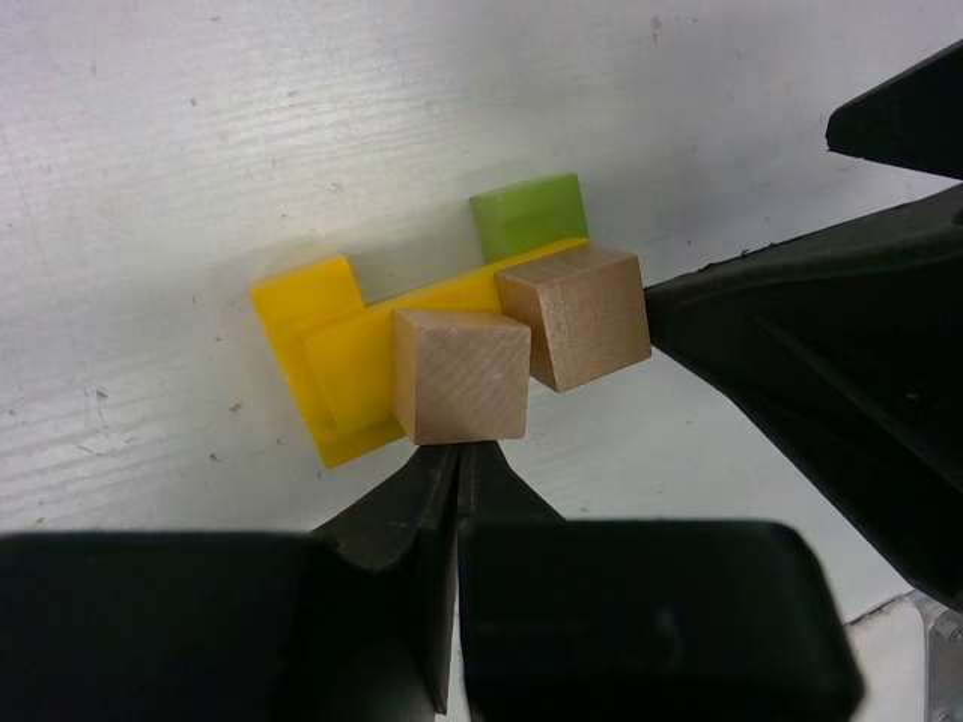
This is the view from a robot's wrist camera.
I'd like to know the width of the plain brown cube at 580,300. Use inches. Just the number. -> 1.0
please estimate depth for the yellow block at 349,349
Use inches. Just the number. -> 5.4
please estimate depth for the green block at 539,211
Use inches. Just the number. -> 6.2
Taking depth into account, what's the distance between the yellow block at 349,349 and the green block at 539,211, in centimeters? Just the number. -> 6.2
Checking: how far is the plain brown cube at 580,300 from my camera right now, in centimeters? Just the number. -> 12.3
